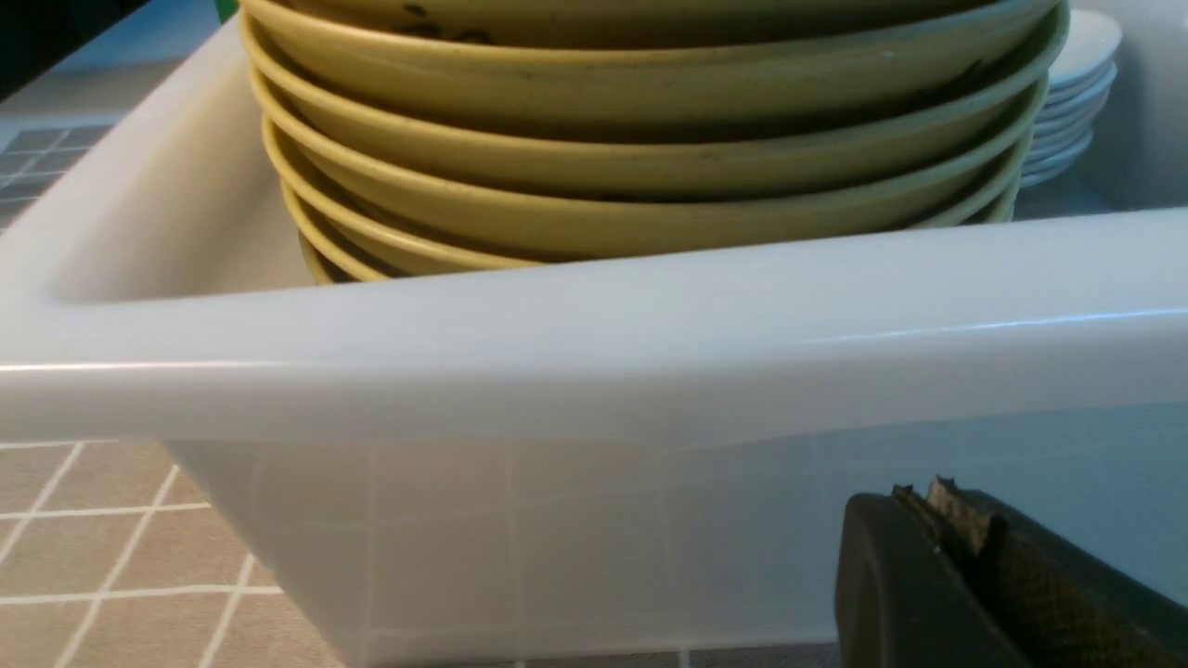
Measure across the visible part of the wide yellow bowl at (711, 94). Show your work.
True span ≈ 13.4 cm
Edge pixels: (308, 70), (983, 70)
Span in the image = 983 - 308 = 675 px
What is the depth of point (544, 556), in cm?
20.0
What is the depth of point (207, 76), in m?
0.251
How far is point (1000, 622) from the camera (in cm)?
9.3
